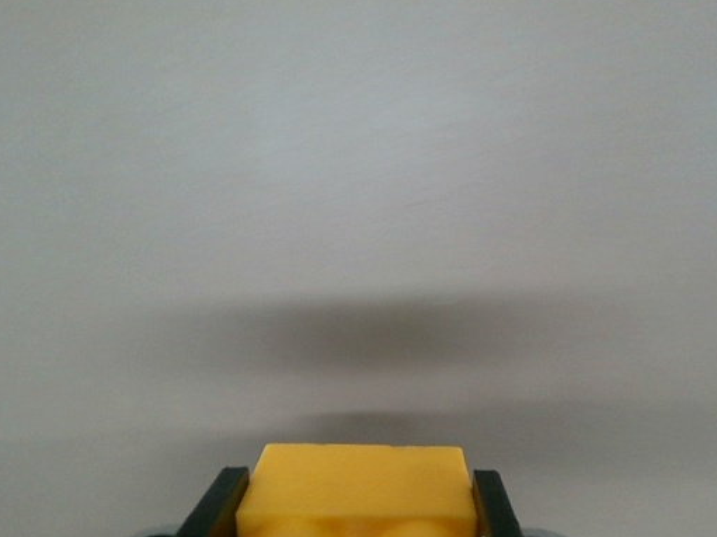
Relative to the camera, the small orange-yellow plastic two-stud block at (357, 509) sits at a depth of 13.9 centimeters.
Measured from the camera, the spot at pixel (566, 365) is 23.6 centimeters away.
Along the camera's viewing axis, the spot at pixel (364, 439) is 24.3 centimeters out.
